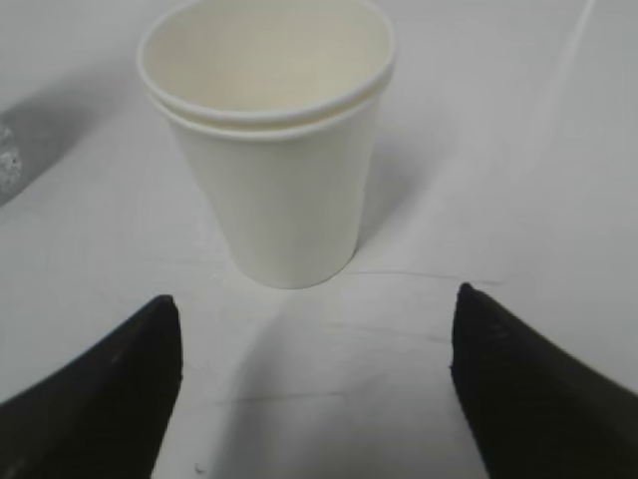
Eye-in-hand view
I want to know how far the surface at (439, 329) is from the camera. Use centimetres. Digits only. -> 17.8
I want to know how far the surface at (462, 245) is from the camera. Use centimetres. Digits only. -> 20.3
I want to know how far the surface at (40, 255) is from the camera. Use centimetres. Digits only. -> 21.0
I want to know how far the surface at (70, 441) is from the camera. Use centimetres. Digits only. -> 6.7
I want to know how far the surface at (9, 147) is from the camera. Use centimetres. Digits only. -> 23.3
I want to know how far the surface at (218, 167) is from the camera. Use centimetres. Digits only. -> 13.8
